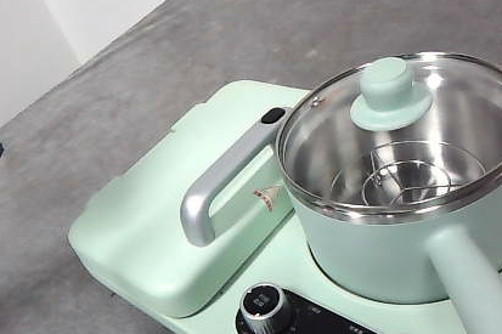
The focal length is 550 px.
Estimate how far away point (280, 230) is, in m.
0.45
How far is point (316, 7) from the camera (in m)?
0.82
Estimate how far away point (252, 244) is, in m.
0.44
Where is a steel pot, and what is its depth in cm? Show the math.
Position in the image: (402, 157)
Edges: (358, 293), (461, 54)
Apparent size = sqrt((461 - 358)^2 + (293 - 54)^2) = 260 px
Physical size ≈ 17.3 cm
Distance from the camera = focal length * physical size / apparent size = 550 * 17.3 / 260 = 36.6 cm
